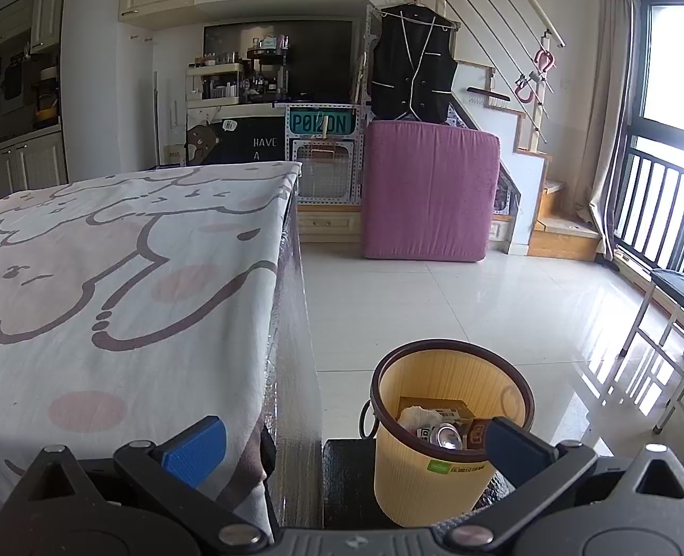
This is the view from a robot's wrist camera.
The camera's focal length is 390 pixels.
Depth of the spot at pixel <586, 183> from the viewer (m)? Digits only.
2.558
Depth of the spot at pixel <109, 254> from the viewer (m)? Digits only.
0.337
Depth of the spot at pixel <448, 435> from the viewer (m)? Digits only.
0.522
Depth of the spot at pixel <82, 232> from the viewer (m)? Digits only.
0.405
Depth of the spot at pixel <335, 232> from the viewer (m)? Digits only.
2.385
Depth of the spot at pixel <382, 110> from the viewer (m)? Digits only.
2.012
